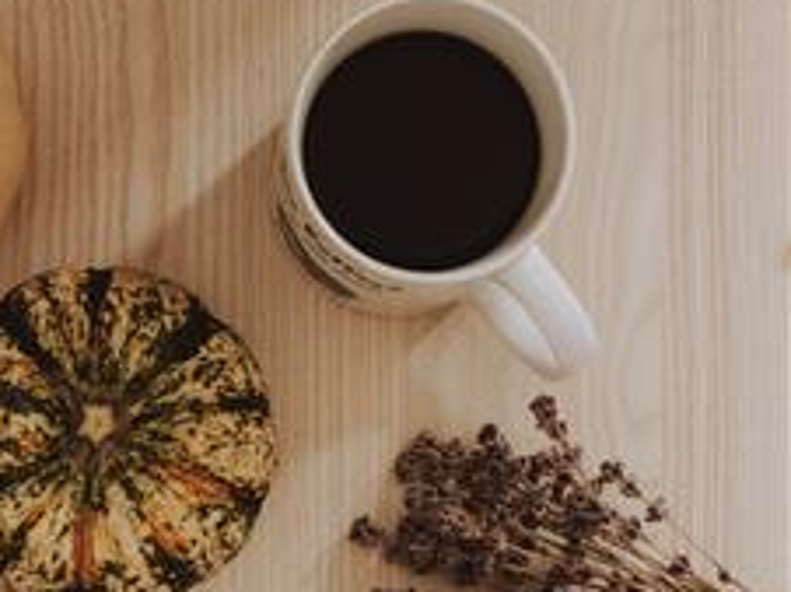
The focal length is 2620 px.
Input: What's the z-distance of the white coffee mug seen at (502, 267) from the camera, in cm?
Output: 75.9
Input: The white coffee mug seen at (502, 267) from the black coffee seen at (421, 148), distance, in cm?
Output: 4.8
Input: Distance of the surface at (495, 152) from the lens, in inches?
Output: 30.7
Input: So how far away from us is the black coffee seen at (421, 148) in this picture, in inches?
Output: 30.7
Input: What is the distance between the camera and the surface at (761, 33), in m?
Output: 0.857
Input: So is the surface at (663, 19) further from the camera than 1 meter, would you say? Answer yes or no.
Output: no
